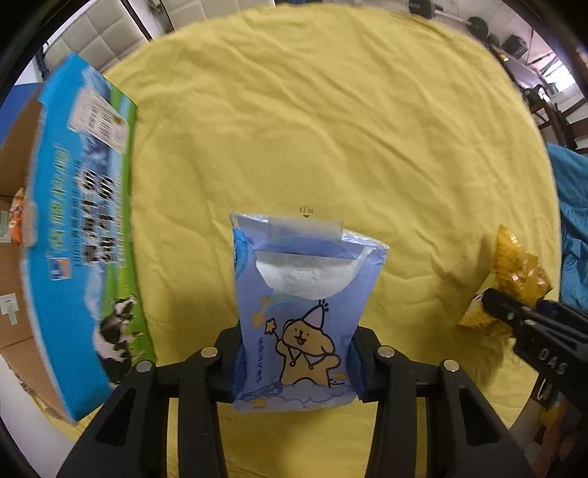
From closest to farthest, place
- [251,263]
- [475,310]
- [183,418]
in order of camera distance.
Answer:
[183,418]
[251,263]
[475,310]

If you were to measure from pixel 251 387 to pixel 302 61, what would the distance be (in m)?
0.21

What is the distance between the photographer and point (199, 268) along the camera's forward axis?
12.8 cm

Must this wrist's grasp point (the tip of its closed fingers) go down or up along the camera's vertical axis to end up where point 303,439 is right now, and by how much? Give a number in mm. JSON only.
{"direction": "down", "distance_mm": 107}

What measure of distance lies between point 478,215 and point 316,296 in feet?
0.43

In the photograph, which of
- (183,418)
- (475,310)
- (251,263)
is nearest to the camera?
(183,418)

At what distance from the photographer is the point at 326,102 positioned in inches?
4.98

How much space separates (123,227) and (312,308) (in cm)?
13.6

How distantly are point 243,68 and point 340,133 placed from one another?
9.3cm

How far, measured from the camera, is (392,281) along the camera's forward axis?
0.12 metres

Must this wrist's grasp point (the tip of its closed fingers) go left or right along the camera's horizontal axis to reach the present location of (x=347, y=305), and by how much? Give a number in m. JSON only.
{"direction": "right", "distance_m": 0.021}

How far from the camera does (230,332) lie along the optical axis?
9.2 centimetres

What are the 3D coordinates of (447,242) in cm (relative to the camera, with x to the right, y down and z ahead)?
(9.8, -0.5, 12.0)

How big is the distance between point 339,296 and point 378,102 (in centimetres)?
13.3

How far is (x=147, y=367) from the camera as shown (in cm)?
6.5

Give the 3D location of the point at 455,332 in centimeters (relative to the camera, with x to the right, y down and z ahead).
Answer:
(11.5, 5.9, 12.3)

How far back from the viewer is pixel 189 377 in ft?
0.21

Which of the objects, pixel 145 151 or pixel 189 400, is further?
pixel 145 151

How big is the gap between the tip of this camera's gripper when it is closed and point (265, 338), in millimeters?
47

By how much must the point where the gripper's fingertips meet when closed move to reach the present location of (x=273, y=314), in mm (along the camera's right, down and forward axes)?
(-8, -10, -46)

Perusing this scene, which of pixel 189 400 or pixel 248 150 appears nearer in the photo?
pixel 189 400

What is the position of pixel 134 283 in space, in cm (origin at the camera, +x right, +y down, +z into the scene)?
(-11.1, 2.3, 12.7)

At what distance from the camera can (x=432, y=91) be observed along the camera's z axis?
120mm

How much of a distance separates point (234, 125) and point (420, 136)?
12.6 cm

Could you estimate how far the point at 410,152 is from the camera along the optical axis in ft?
0.40

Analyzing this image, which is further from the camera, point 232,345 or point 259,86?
point 259,86

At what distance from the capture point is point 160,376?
0.07m
